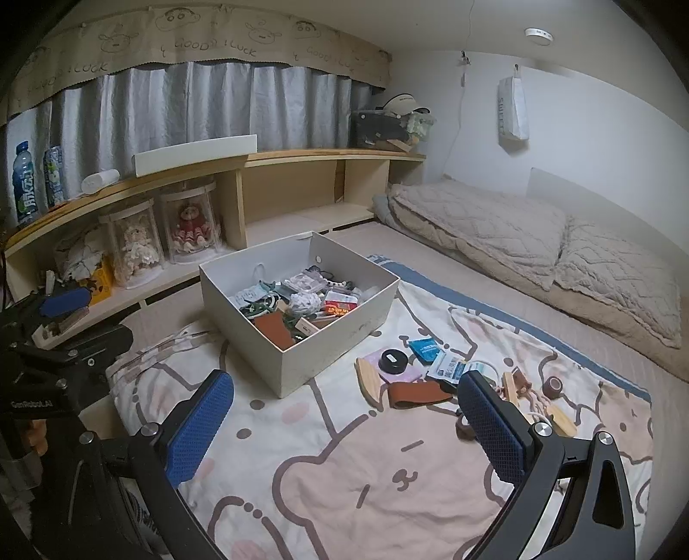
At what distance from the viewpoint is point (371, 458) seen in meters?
0.32

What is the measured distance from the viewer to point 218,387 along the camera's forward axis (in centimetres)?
9.6

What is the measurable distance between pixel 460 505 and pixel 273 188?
3.638 feet

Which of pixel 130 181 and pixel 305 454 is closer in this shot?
pixel 305 454

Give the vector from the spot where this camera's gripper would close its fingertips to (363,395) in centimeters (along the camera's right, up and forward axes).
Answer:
(2.7, -11.9, 28.2)

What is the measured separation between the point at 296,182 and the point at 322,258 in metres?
0.57

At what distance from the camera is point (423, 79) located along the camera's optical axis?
1.01 m

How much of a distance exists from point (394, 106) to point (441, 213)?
609 millimetres

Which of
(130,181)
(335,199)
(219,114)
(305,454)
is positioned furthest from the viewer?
(335,199)

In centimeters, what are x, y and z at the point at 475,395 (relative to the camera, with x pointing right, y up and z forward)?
(5.1, -3.8, 9.2)

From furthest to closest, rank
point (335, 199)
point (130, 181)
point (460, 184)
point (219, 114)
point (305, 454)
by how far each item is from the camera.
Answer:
point (335, 199)
point (460, 184)
point (219, 114)
point (130, 181)
point (305, 454)

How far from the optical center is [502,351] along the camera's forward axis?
49.7cm

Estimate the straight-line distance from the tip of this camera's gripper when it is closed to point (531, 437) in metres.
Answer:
0.09

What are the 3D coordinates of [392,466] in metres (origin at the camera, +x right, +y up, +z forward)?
(0.061, -0.225, 0.304)

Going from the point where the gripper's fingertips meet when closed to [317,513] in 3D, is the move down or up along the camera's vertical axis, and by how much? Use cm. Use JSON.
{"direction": "down", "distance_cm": 21.9}

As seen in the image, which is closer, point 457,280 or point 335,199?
point 457,280

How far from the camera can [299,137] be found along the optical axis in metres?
0.97

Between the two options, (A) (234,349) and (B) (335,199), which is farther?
(B) (335,199)

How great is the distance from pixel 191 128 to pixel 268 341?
84.7 centimetres

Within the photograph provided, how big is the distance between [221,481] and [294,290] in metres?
0.36

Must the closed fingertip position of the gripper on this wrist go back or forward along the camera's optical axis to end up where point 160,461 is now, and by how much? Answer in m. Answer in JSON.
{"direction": "back", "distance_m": 0.075}

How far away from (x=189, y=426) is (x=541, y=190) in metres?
1.35

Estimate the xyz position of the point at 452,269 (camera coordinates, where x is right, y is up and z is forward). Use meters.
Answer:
(0.355, 0.096, 0.845)

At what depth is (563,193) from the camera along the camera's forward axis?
32.44 inches

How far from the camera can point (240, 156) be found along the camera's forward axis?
1.912 ft

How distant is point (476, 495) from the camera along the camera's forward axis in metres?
0.26

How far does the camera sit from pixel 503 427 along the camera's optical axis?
0.230ft
